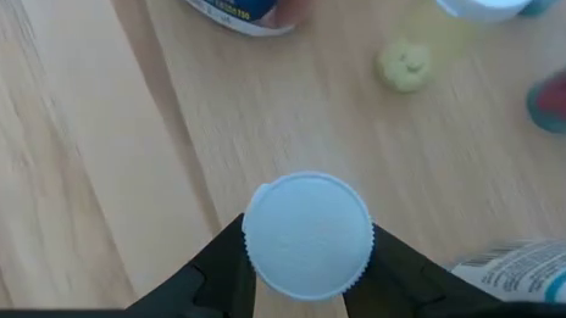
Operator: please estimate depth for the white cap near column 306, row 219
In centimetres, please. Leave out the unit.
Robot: 8.6
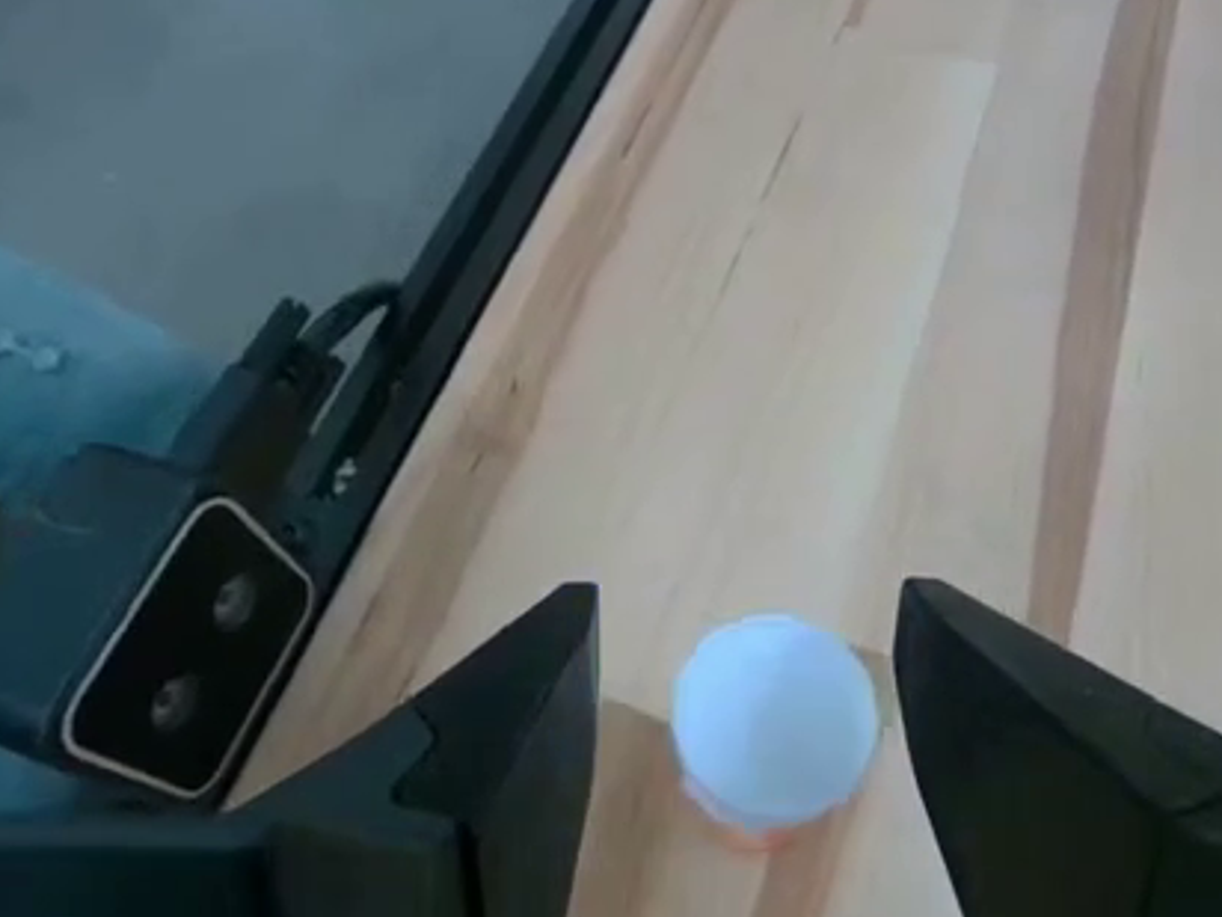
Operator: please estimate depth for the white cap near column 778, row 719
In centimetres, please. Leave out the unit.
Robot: 12.2
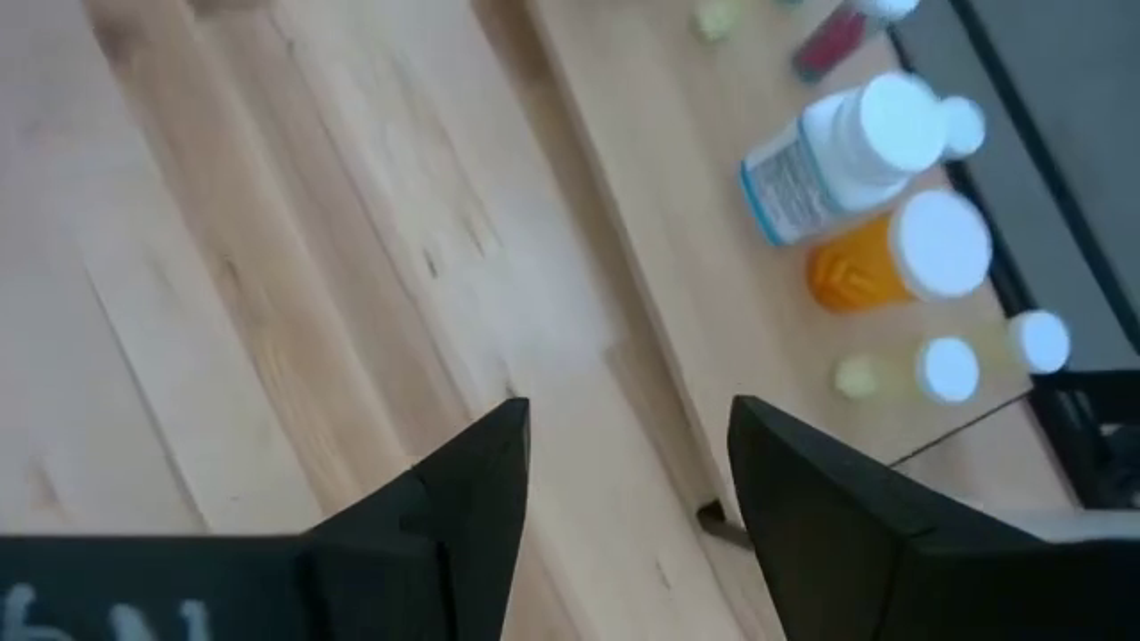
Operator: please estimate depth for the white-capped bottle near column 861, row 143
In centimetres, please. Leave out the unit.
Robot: 21.5
